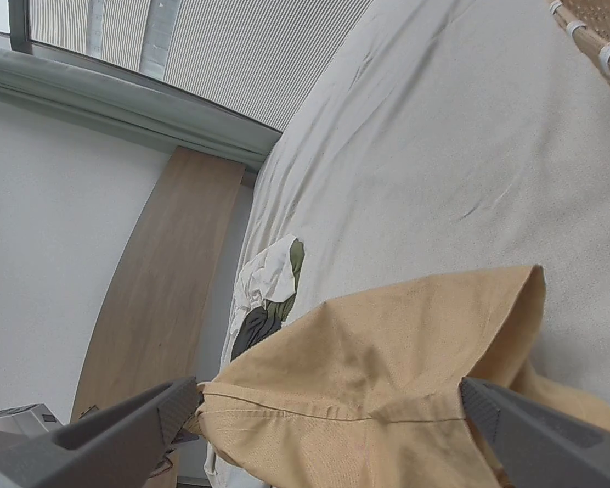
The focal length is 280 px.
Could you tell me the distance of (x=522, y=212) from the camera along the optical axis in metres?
0.182

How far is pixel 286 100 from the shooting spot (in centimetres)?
128.5

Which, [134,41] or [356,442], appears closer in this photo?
[356,442]

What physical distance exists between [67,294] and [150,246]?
39.8 cm

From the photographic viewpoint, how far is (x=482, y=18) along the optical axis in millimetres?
263

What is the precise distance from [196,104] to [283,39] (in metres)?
0.515

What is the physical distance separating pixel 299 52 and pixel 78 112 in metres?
1.174

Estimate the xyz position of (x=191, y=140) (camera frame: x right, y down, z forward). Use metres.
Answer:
(-0.588, -0.528, 1.370)

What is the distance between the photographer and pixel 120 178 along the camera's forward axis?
1271mm

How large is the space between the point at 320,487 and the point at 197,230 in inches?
46.75

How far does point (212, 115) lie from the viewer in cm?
128.4

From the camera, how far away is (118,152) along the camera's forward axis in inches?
52.29

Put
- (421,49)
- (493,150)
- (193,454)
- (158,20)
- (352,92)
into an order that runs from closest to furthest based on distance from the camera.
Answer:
1. (493,150)
2. (421,49)
3. (352,92)
4. (193,454)
5. (158,20)

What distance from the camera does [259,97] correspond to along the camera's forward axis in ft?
4.232

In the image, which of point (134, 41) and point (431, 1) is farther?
point (134, 41)

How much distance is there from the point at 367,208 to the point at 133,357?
0.984 meters

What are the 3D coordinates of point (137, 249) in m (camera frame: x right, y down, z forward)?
(-0.700, 0.024, 1.100)

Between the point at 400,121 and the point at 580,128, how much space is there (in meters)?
0.269

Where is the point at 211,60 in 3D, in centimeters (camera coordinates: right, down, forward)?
(-44.4, -84.0, 114.6)

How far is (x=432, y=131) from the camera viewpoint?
1.026 ft

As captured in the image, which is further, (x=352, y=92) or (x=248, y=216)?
(x=248, y=216)

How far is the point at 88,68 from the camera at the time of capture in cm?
110.8

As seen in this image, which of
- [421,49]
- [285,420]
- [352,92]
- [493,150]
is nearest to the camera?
[493,150]
